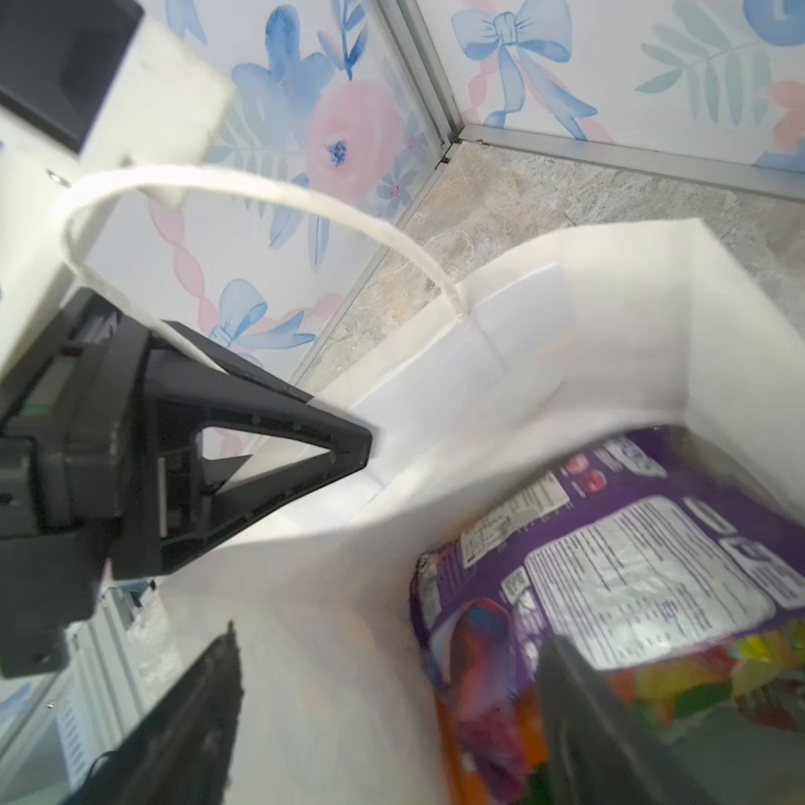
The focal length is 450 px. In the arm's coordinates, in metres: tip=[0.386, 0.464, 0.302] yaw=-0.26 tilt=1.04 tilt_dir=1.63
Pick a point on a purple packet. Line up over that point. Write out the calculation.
Purple packet: at (652, 558)
Spot straight below the gripper: (518, 660)
Gap right in the image ≈ 0.056 m
Gap up in the image ≈ 0.031 m
Image right, in the arm's axes = (cos(yaw), sin(yaw)) = (cos(-0.26), sin(-0.26)) = (0.966, -0.257)
Image up, in the arm's axes = (-sin(yaw), cos(yaw)) = (0.257, 0.966)
Move = gap right * image right + gap up * image up = 0.056 * (0.966, -0.257) + 0.031 * (0.257, 0.966) = (0.062, 0.016) m
New position = tip + move = (0.386, 0.464) + (0.062, 0.016) = (0.448, 0.480) m
Distance to move = sqrt(0.062^2 + 0.016^2) = 0.064 m
Already lined up (within 0.02 m)? 0.064 >= 0.02, so no
